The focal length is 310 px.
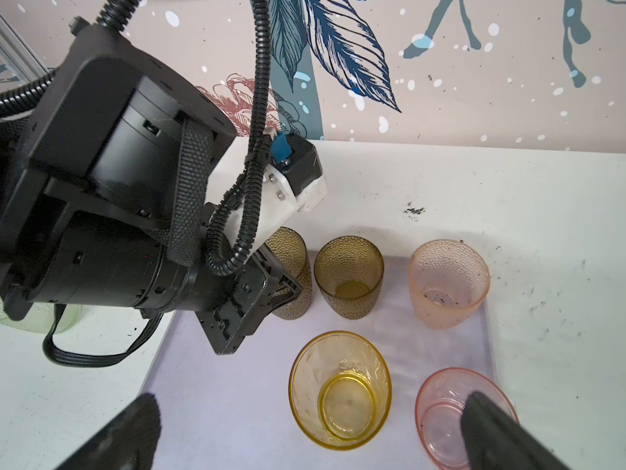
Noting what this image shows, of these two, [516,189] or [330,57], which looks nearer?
[516,189]

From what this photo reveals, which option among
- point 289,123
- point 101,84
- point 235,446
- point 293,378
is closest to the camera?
point 101,84

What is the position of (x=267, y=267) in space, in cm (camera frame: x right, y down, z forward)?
(-3.3, 2.2, 22.5)

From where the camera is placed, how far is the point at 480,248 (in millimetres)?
397

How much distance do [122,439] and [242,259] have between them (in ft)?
0.367

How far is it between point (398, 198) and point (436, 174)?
0.245ft

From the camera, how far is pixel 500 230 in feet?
1.334

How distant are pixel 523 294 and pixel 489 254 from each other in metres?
0.057

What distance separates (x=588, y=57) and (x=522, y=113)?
0.090 meters

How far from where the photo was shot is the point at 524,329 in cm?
33.5

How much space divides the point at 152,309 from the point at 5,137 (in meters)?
0.108

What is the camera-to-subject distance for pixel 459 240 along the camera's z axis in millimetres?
409

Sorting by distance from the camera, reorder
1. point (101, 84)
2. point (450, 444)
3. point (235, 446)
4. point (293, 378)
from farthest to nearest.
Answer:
point (235, 446) > point (450, 444) > point (293, 378) > point (101, 84)

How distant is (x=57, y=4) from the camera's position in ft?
1.797

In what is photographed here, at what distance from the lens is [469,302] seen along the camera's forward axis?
33.2 centimetres

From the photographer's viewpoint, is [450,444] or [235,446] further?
[235,446]

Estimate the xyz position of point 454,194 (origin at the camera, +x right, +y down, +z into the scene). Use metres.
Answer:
(0.208, -0.055, 0.452)

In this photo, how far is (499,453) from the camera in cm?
7.7

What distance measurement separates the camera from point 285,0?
444 millimetres

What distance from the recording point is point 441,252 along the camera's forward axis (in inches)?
12.90

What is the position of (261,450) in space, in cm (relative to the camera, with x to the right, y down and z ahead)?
(-5.2, 20.4, 31.2)

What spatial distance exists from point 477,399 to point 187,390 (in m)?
0.355
